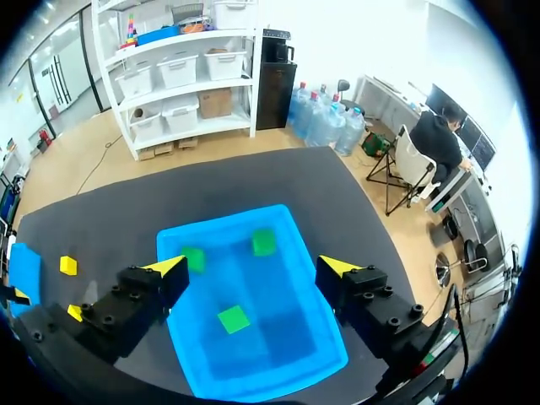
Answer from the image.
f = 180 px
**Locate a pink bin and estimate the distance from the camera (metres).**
I can't tell, because I don't see any pink bin.

**Give a pixel on any green cubes, and its distance along the optical axis in metres.**
[234, 320], 0.2 meters

